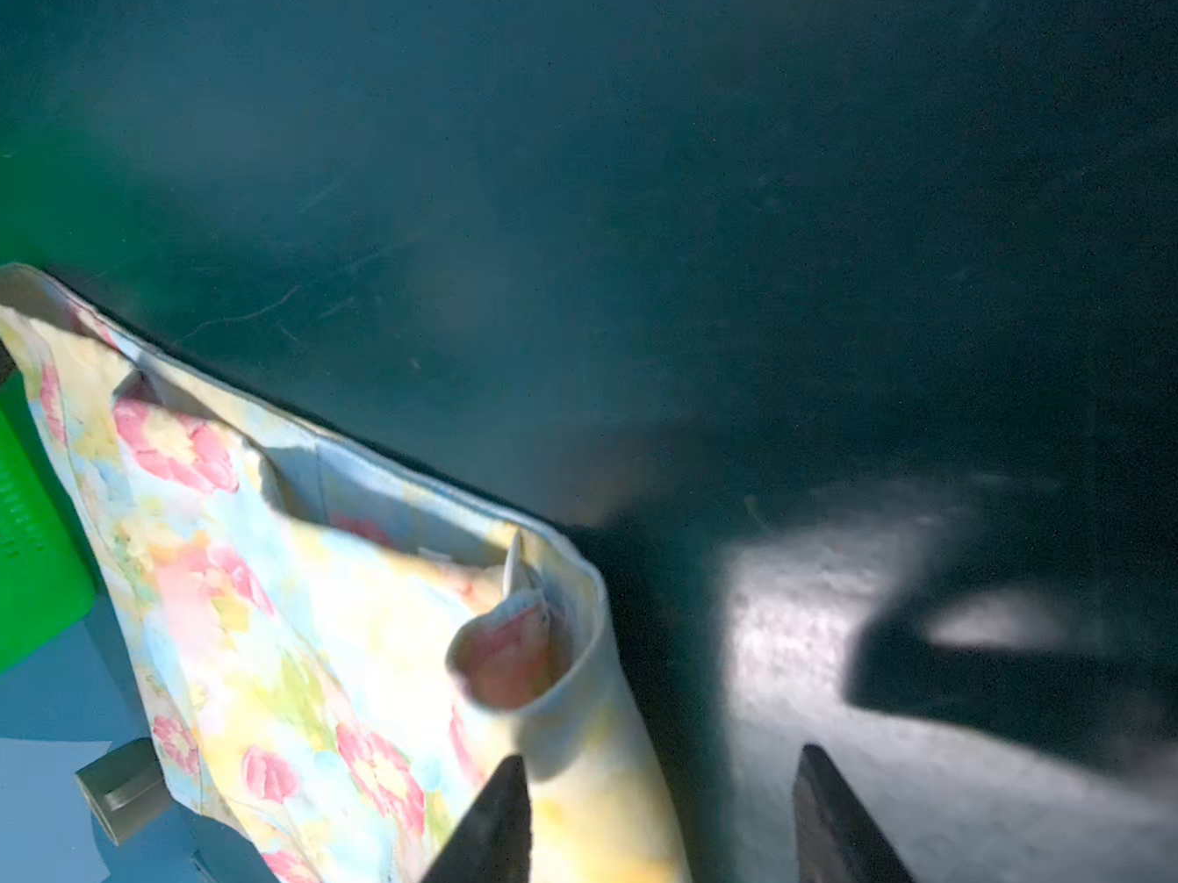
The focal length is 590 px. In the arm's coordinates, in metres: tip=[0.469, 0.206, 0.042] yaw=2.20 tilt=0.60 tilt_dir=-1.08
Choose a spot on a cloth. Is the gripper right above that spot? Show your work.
Cloth: at (304, 570)
Going straight down, the gripper lands at: (719, 682)
Error right in the picture ≈ -0.132 m
Error up in the picture ≈ -0.016 m (as if seen from straight overhead; perspective puts the point's pixel above the landing spot)
Picture right, in the arm's axes = (cos(yaw), sin(yaw)) = (cos(2.20), sin(2.20)) = (-0.589, 0.808)
Picture up, in the arm's axes = (-sin(yaw), cos(yaw)) = (-0.808, -0.589)
Move = error right × picture right + error up × picture up = -0.132 × (-0.589, 0.808) + (-0.016) × (-0.808, -0.589) = (0.091, -0.097) m
Target = tip + move = (0.469, 0.206) + (0.091, -0.097) = (0.560, 0.109) m
Length of the move = √(0.091² + (-0.097)²) = 0.133 m
Lined up (within 0.02 m)? 0.133 ≥ 0.02, so no
